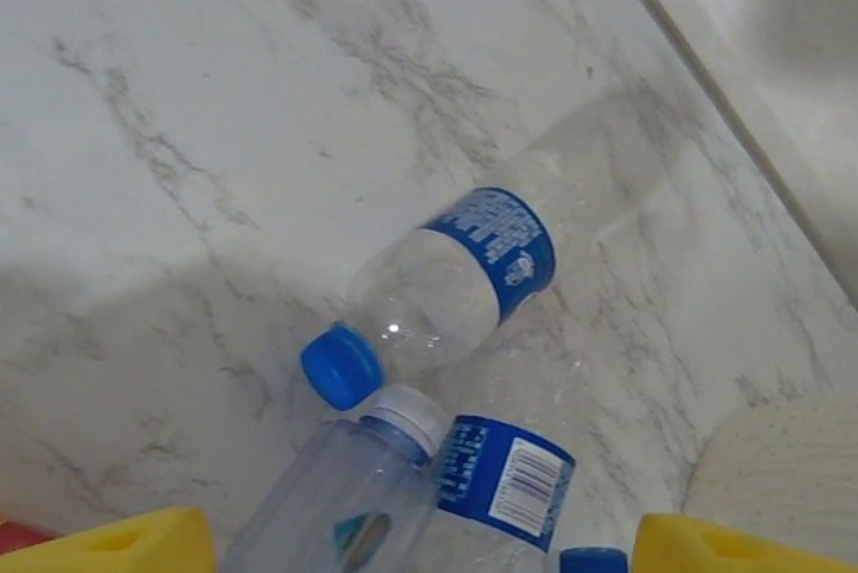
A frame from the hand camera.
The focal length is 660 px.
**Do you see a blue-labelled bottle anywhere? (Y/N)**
Y

